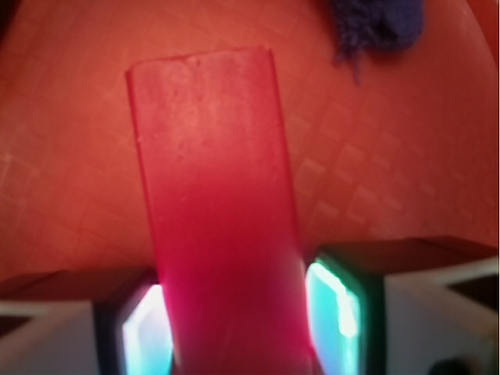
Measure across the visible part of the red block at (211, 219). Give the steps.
True size ≈ 2.7 cm
Edge pixels: (152, 228), (294, 207)
Size in pixels = √((294 - 152)² + (228 - 207)²) = 144 px
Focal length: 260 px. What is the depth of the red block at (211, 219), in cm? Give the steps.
Depth = focal length · true size / size in pixels = 260 · 2.7 / 144 = 4.9 cm
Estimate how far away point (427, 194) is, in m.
0.07
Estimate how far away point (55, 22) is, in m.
0.06
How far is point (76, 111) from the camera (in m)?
0.06
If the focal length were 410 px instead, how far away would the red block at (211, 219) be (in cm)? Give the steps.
Depth = focal length · true size / size in pixels = 410 · 2.7 / 144 = 7.7 cm
